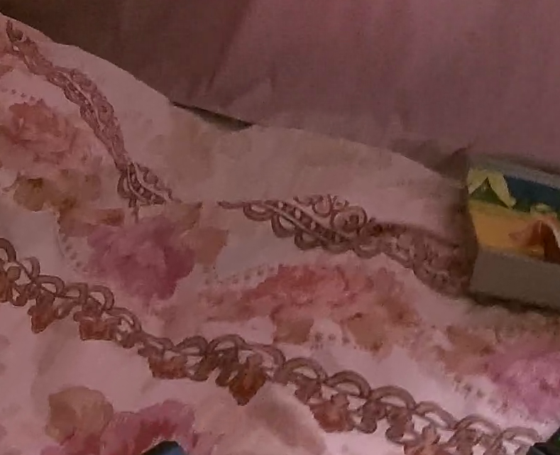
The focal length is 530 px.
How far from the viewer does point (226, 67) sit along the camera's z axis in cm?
74.3

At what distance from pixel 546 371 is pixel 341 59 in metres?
0.537

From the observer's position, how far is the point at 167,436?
0.758ft

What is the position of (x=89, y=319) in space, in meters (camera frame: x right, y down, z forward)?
(-0.118, 0.052, 0.304)

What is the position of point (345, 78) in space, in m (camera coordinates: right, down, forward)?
(0.086, -0.211, 0.716)

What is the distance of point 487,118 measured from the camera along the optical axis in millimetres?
662

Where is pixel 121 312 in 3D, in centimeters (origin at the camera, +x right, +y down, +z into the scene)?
(-10.2, 5.1, 32.2)

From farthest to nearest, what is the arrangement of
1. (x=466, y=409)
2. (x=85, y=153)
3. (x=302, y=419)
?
(x=85, y=153), (x=466, y=409), (x=302, y=419)

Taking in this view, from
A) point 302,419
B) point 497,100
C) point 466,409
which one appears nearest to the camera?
point 302,419

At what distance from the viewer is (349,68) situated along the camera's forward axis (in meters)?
0.710

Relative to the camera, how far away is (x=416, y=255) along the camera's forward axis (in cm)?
40.1

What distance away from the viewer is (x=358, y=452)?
224mm

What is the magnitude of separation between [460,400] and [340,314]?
97 millimetres

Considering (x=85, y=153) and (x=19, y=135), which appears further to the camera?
(x=85, y=153)

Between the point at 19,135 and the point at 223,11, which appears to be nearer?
the point at 19,135

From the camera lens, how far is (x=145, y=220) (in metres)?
0.404

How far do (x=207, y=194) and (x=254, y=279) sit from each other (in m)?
0.151

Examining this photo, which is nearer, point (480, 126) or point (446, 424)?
point (446, 424)

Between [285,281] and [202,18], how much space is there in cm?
52.3

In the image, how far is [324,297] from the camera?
1.144 feet

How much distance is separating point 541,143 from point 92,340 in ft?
1.935

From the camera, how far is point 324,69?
0.717 meters

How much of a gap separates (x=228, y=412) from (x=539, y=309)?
24.7 cm
